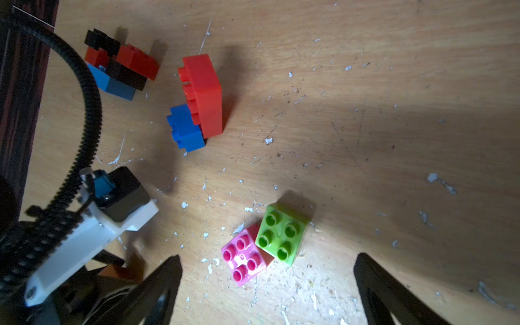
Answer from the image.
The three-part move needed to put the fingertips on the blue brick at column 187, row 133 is 69 mm left, 35 mm up and 94 mm forward.
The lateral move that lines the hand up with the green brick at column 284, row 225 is 15 mm right.
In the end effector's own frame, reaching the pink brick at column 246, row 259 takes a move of 13 mm left, 41 mm down and 34 mm forward.
